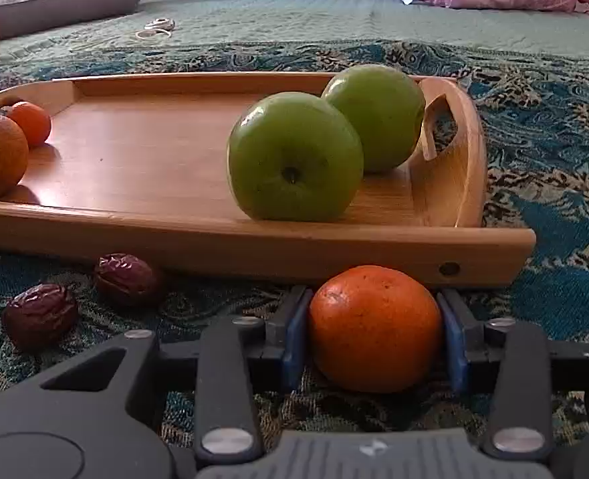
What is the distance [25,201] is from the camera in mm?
260

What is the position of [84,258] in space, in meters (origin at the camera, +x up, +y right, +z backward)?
(-0.010, -0.093, -0.208)

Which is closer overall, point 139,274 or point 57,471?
point 57,471

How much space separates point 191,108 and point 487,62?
37.7cm

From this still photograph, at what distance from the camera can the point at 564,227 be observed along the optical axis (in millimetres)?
211

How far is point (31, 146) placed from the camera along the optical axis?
323 millimetres

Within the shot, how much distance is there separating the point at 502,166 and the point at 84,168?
10.14 inches

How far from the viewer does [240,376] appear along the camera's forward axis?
0.264 ft

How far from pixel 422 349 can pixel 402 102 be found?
15.5 centimetres

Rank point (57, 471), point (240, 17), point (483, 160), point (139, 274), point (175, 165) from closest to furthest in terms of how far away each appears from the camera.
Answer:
point (57, 471), point (139, 274), point (483, 160), point (175, 165), point (240, 17)

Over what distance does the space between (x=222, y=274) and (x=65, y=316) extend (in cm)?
6.5

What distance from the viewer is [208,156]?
299 mm

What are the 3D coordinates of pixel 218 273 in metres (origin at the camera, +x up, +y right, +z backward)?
(-0.014, -0.030, -0.198)

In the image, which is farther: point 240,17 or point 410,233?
point 240,17

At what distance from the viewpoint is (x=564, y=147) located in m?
0.301

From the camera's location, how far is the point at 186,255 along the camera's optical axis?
195mm

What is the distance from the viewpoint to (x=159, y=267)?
0.661 ft

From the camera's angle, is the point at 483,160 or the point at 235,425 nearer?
the point at 235,425

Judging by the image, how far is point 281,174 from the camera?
18.9 centimetres

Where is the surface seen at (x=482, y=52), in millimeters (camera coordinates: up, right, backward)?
(248, 248, -600)

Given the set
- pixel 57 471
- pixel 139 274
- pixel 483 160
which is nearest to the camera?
pixel 57 471

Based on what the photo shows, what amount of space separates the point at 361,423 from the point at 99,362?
76 mm

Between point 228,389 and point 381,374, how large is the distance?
0.052 meters
